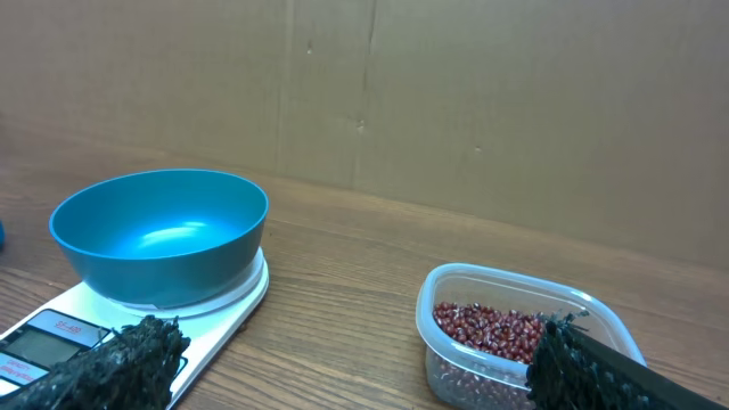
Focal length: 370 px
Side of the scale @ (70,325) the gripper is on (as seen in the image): right
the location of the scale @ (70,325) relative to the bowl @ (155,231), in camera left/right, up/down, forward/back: 0.02 metres to the left, 0.07 metres down and 0.09 metres back
